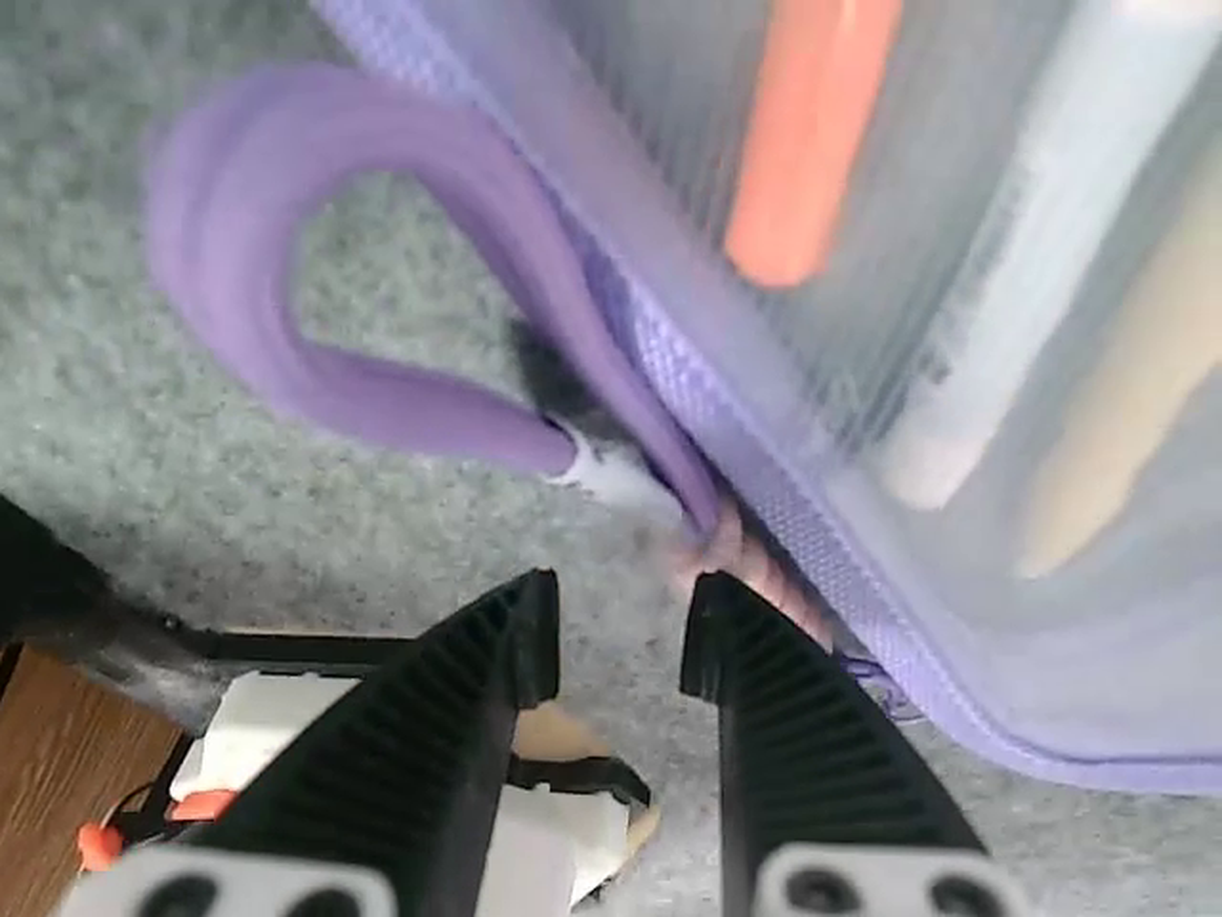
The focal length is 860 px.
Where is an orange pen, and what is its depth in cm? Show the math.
Position in the image: (814, 144)
Endpoints: (749, 123), (858, 150)
Size in the image = √((858 - 749)² + (150 - 123)²) = 112 px
True size ≈ 1.3 cm
Depth = focal length · true size / size in the image = 860 · 1.3 / 112 = 10.0 cm
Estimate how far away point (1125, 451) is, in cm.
11.9
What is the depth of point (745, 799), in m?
0.086
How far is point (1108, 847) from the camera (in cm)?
18.4
